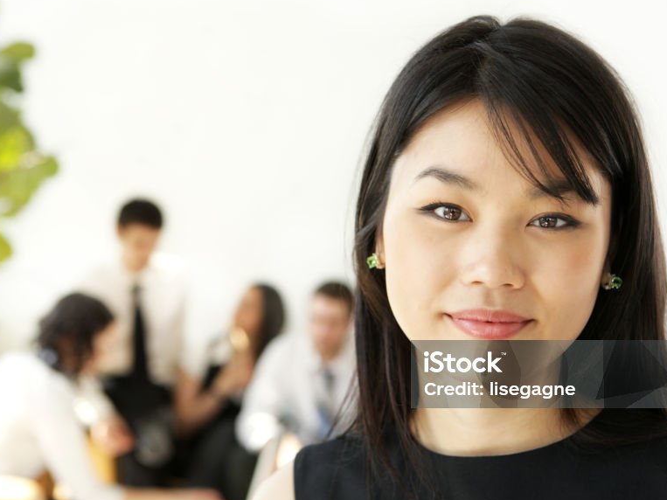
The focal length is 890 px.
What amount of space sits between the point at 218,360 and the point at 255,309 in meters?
0.34

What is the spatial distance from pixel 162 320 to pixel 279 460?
5.66 feet

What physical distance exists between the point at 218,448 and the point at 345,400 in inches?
113

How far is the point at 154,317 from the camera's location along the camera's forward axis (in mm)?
4020

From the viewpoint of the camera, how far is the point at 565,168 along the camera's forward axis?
26.7 inches

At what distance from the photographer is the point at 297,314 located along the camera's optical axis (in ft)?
14.0

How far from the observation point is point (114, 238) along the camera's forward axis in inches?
176

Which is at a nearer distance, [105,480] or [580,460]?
[580,460]

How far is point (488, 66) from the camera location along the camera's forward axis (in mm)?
720

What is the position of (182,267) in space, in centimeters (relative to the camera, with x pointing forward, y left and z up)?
(437, 75, -8)

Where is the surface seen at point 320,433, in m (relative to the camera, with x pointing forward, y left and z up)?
(3.06, 0.05, -0.64)

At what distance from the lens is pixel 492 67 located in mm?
718

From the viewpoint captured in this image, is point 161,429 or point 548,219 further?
point 161,429

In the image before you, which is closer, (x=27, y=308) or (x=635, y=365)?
(x=635, y=365)

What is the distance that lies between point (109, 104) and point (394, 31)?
1.47 meters

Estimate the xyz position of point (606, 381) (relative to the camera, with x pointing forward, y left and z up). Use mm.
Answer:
(803, -247, -119)

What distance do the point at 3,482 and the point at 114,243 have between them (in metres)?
2.84

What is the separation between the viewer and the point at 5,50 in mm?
2992

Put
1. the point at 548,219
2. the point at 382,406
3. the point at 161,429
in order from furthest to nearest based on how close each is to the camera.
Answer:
the point at 161,429, the point at 382,406, the point at 548,219

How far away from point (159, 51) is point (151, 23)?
0.48 ft

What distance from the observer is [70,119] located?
4463mm

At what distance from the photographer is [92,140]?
175 inches

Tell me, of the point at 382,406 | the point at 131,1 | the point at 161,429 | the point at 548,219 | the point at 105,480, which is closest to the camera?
the point at 548,219
